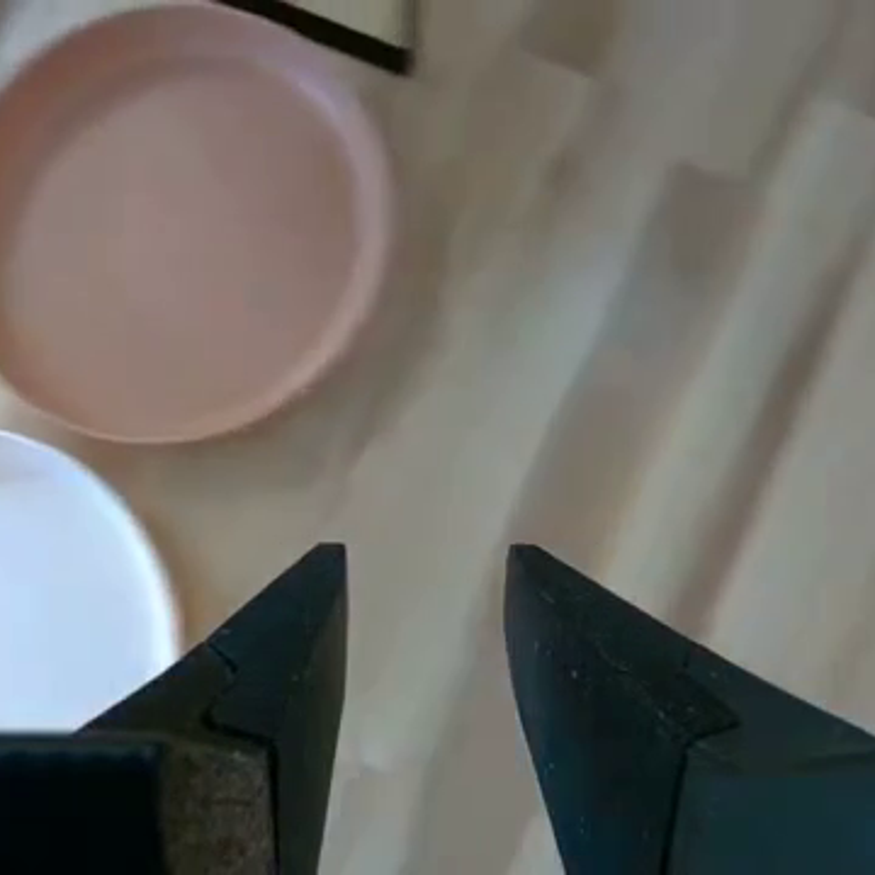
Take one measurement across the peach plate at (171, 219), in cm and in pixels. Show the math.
True size ≈ 18.2 cm
Opposite edges: (43, 49), (289, 396)
Size in pixels = √((289 − 43)² + (396 − 49)²) = 425 px
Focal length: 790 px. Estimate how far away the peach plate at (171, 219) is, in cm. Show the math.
Distance = focal length × true size ÷ size in pixels = 790 × 18.2 ÷ 425 = 33.8 cm
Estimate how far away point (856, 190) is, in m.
0.32
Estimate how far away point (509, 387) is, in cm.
32.2
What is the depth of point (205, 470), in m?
0.33
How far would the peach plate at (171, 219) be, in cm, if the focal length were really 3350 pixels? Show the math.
Distance = focal length × true size ÷ size in pixels = 3350 × 18.2 ÷ 425 = 143.5 cm
